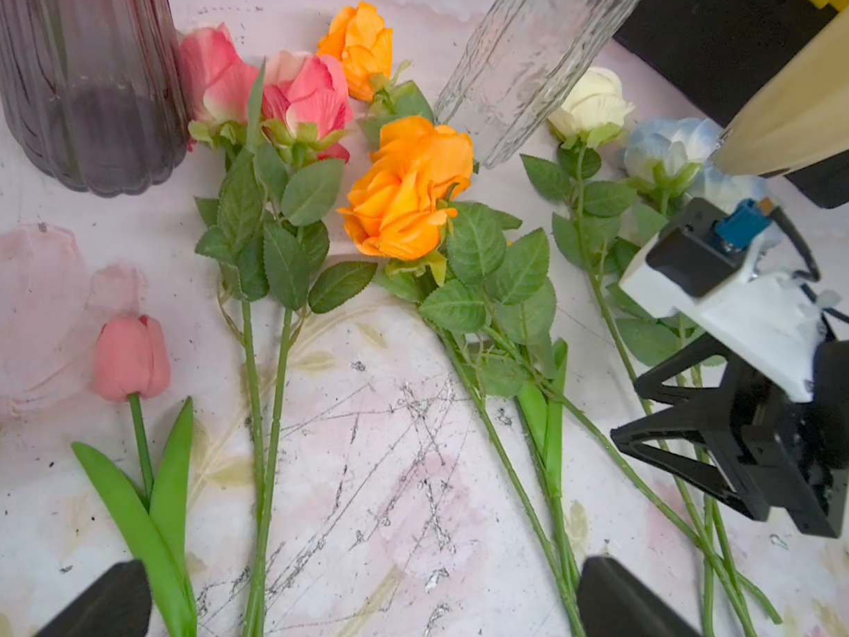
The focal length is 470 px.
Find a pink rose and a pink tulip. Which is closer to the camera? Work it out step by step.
Pink rose: pixel (305, 96), depth ≈ 31.3 cm
Pink tulip: pixel (133, 369), depth ≈ 24.0 cm
Depths: 24.0 < 31.3
Answer: pink tulip
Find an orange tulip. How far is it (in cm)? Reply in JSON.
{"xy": [355, 41], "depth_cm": 34.4}
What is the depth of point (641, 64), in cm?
53.3
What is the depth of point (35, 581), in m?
0.226
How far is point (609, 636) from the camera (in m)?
0.086
